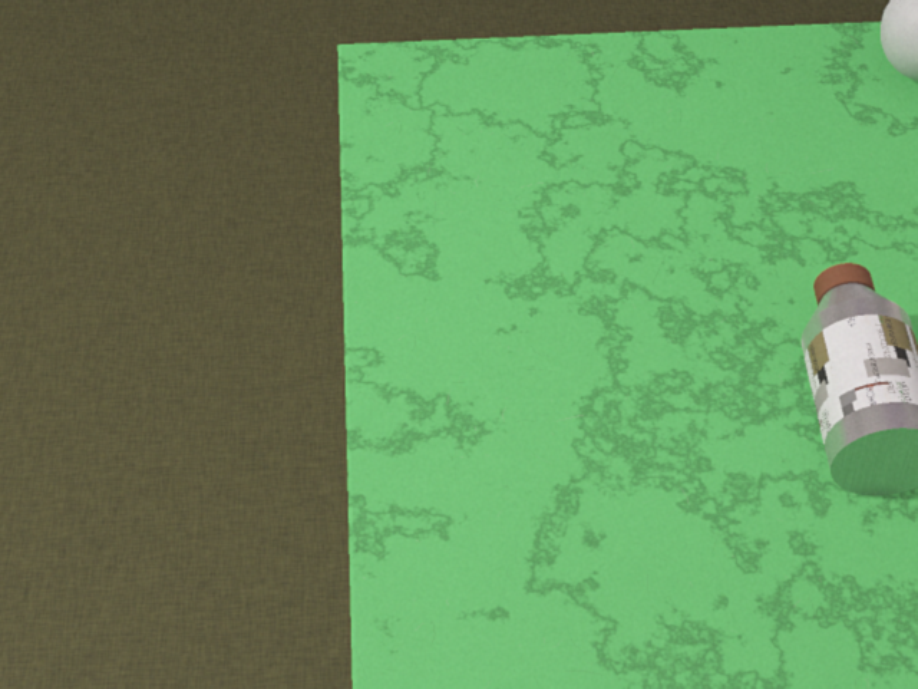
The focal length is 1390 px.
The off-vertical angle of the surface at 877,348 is 86 deg.
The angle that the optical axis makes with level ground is 49 deg.
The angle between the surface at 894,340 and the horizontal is 17 deg.
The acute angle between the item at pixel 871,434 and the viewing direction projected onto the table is 1 deg.
